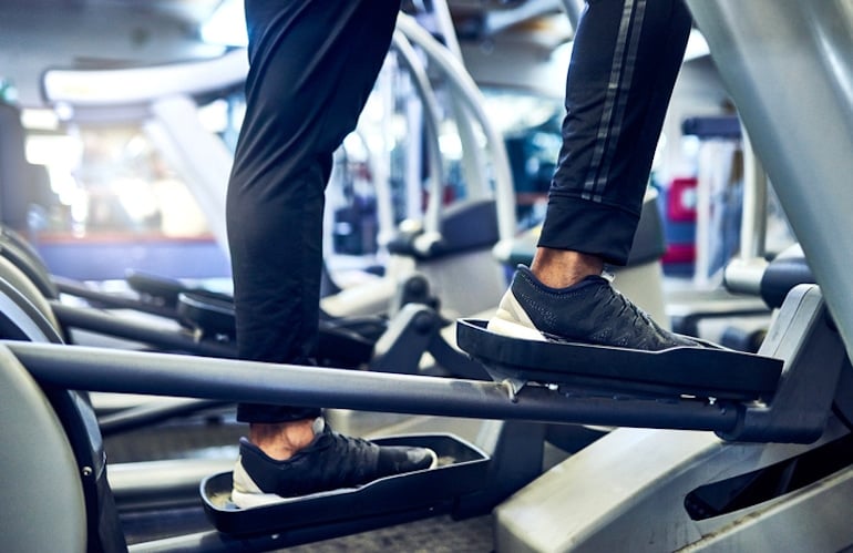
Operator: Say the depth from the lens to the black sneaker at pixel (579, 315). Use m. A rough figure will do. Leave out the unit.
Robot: 1.4
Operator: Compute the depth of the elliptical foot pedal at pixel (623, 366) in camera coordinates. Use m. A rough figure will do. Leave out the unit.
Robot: 1.4
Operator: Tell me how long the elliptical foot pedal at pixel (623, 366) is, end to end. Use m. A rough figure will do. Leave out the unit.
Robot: 0.4
